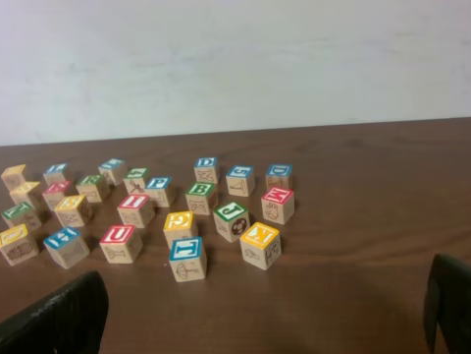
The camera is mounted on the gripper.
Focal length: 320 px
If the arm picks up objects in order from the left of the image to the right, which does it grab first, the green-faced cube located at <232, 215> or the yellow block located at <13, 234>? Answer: the yellow block
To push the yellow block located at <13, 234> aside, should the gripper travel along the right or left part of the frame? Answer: left
